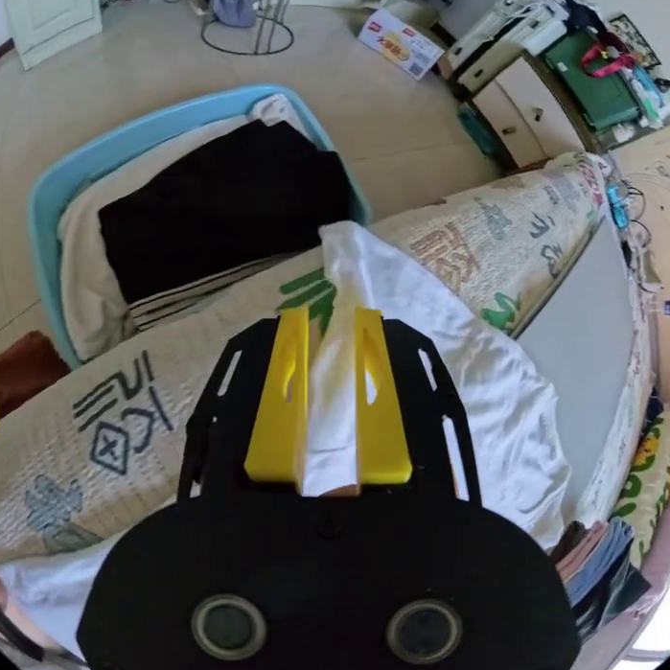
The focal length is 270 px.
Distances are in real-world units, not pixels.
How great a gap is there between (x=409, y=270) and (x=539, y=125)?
179.2cm

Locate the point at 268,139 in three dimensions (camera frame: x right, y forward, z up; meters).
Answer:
(-0.159, 0.536, 0.460)

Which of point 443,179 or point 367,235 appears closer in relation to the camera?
point 367,235

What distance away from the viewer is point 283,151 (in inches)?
21.26

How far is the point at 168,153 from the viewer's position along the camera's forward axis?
0.513 metres

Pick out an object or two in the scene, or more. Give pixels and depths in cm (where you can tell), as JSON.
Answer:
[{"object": "quilted mattress", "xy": [487, 235], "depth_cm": 41.7}, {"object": "box", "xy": [396, 42]}, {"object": "white short-sleeve shirt", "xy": [458, 369], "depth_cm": 33.5}, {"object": "blue basket", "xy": [57, 185]}]

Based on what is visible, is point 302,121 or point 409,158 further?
point 409,158

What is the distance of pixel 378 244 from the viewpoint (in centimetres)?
32.6

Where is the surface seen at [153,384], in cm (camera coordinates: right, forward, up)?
(-16.8, 22.0, -4.7)

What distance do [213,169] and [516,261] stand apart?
0.656 meters

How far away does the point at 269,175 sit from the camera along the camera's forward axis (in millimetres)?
524

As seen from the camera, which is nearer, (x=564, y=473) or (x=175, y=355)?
(x=175, y=355)

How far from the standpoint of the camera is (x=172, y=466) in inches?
8.19

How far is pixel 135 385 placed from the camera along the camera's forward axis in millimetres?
215

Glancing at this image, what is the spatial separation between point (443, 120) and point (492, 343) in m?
1.799

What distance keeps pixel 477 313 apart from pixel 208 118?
2.594 feet

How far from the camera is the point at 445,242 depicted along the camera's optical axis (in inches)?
14.75

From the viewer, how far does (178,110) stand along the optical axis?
1.547ft
